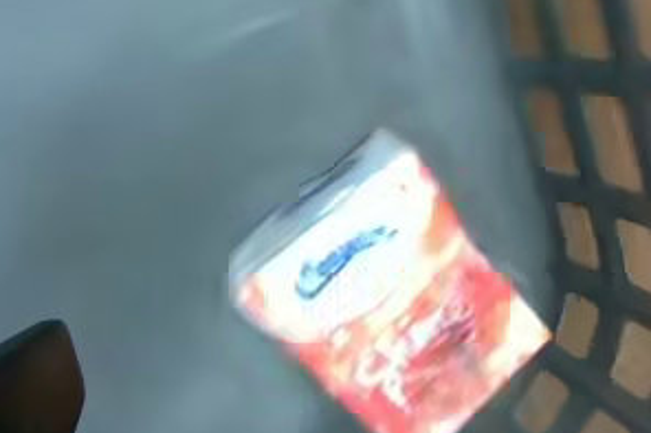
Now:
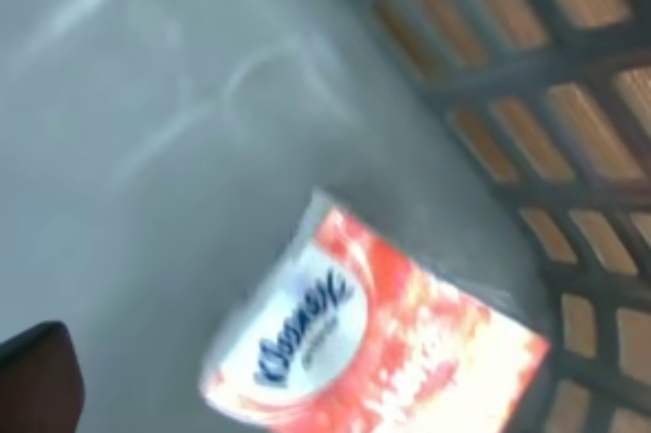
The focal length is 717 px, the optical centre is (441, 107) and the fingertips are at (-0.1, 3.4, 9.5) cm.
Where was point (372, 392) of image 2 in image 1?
[389, 336]
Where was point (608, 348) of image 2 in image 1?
[602, 353]
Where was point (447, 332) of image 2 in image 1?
[471, 299]
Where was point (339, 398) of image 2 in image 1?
[356, 334]
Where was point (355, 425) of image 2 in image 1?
[362, 362]
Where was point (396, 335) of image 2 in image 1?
[428, 289]
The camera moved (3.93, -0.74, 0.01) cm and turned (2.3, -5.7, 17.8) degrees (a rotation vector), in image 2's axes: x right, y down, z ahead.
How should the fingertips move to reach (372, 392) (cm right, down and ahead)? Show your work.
Match in image 1: (389, 336)
Lens distortion: small
With the camera's turn undone = (389, 336) rotated by (-2.3, 5.7, -17.8) degrees = (537, 362)
Parallax in x = 537 - 372 = 165 px
Pixels from centre = 537 - 441 = 96 px
Depth = (focal length · move right - pixels from centre · move ahead) / parallax = (717 · 3.93 - 96 · 0.01) / 165 = (2817.81 - 0.96) / 165 = 2816.85 / 165 = 17.1 cm
Right of the camera = (x - centre x) · depth / focal length = (372 - 441) · 17.1 / 717 = -1.6 cm
Down from the camera = (y - centre y) · depth / focal length = (392 - 107) · 17.1 / 717 = 6.8 cm
Offset = (right, down, depth) - fingertips = (-1.6, 6.8, 17.1) - (-0.1, 3.4, 9.5) = (-1.5, 3.4, 7.6) cm
Between the fingers? no
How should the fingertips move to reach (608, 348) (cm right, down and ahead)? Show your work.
Match in image 1: (602, 353)
Lens distortion: small
With the camera's turn undone = (602, 353) rotated by (-2.3, 5.7, -17.8) degrees = (757, 318)
Parallax in x = 757 - 608 = 149 px
Pixels from centre = 757 - 441 = 316 px
Depth = (focal length · move right - pixels from centre · move ahead) / parallax = (717 · 3.93 - 316 · 0.01) / 149 = (2817.81 - 3.16) / 149 = 2814.65 / 149 = 18.9 cm
Right of the camera = (x - centre x) · depth / focal length = (608 - 441) · 18.9 / 717 = 4.4 cm
Down from the camera = (y - centre y) · depth / focal length = (348 - 107) · 18.9 / 717 = 6.4 cm
Offset = (right, down, depth) - fingertips = (4.4, 6.4, 18.9) - (-0.1, 3.4, 9.5) = (4.5, 3.0, 9.4) cm
Between the fingers? no
